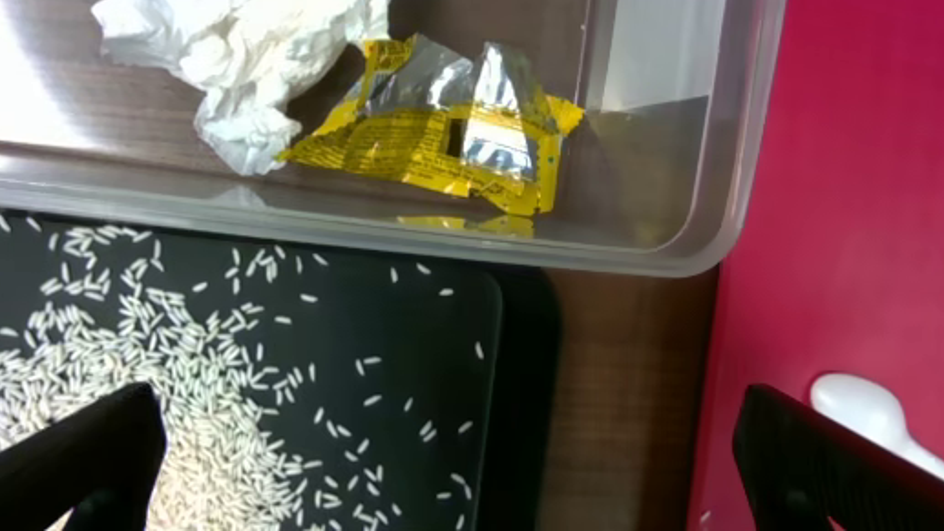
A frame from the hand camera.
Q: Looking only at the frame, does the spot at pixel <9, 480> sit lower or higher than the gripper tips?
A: lower
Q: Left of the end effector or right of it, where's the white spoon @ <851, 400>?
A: right
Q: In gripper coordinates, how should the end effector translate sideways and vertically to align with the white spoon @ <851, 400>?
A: 0.183 m to the right / 0.127 m down
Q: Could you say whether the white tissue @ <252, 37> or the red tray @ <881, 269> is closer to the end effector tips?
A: white tissue
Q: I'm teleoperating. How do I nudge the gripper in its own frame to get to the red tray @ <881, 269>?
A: 0.204 m to the right / 0.078 m down / 0.167 m forward
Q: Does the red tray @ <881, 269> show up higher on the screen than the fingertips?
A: yes
